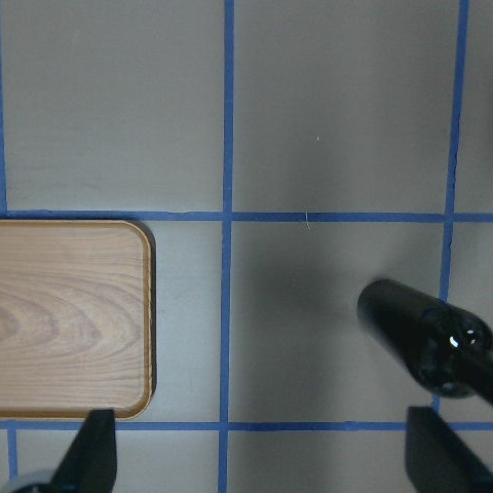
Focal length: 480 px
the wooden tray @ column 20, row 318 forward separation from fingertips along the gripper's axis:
36.4 centimetres
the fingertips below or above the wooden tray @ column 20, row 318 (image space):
below
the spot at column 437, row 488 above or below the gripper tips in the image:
below
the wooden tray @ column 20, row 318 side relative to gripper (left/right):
left
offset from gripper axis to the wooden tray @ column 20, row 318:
left by 23.6 centimetres; down by 6.0 centimetres
